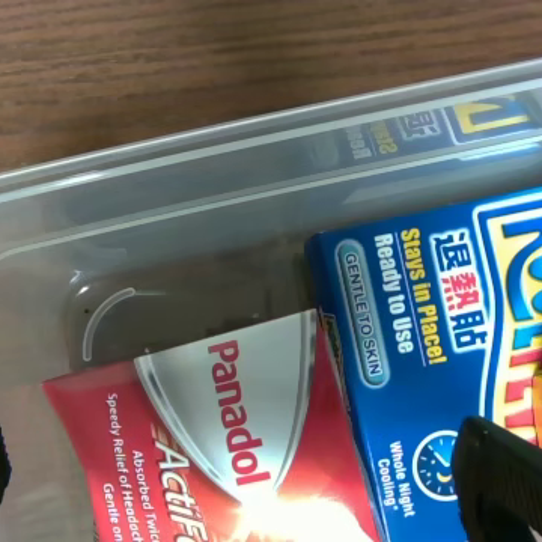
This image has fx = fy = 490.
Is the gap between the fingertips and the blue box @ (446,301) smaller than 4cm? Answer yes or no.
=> No
